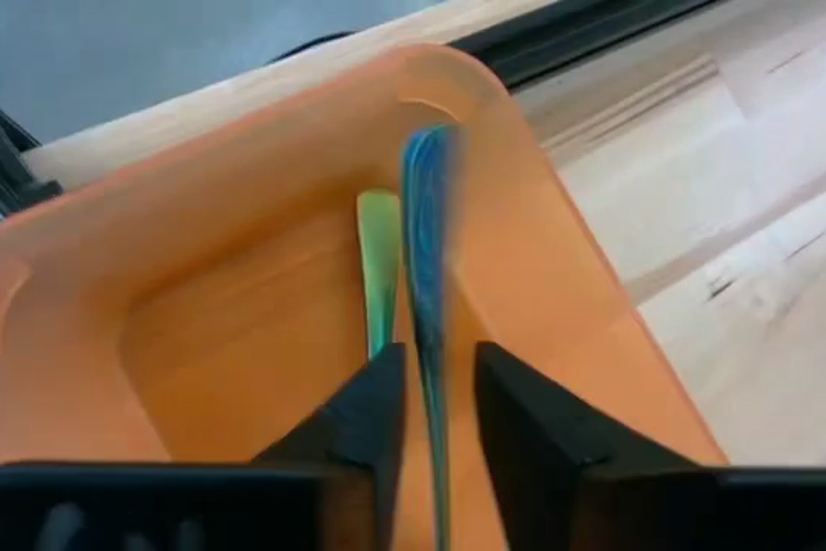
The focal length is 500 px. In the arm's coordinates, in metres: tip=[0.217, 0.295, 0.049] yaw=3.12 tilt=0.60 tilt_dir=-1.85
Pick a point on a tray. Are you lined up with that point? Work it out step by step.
Tray: at (231, 308)
Spot straight below the gripper: (401, 376)
Offset right in the image ≈ -0.056 m
Offset up in the image ≈ 0.021 m
Image right, in the arm's axes = (cos(yaw), sin(yaw)) = (cos(3.12), sin(3.12)) = (-1.000, 0.022)
Image up, in the arm's axes = (-sin(yaw), cos(yaw)) = (-0.022, -1.000)
Move = offset right * image right + offset up * image up = -0.056 * (-1.000, 0.022) + 0.021 * (-0.022, -1.000) = (0.056, -0.022) m
Goal = tip + move = (0.217, 0.295) + (0.056, -0.022) = (0.273, 0.273) m
Distance to move = sqrt(0.056^2 + (-0.022)^2) = 0.060 m
Lined up (within 0.02 m)? 0.060 >= 0.02, so no
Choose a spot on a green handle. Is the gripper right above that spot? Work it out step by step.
Green handle: at (380, 260)
Spot straight below the gripper: (401, 376)
Offset right in the image ≈ -0.011 m
Offset up in the image ≈ 0.034 m
Image right, in the arm's axes = (cos(yaw), sin(yaw)) = (cos(3.12), sin(3.12)) = (-1.000, 0.022)
Image up, in the arm's axes = (-sin(yaw), cos(yaw)) = (-0.022, -1.000)
Move = offset right * image right + offset up * image up = -0.011 * (-1.000, 0.022) + 0.034 * (-0.022, -1.000) = (0.010, -0.034) m
Goal = tip + move = (0.217, 0.295) + (0.010, -0.034) = (0.227, 0.261) m
Distance to move = sqrt(0.010^2 + (-0.034)^2) = 0.035 m
Lined up (within 0.02 m)? 0.035 >= 0.02, so no
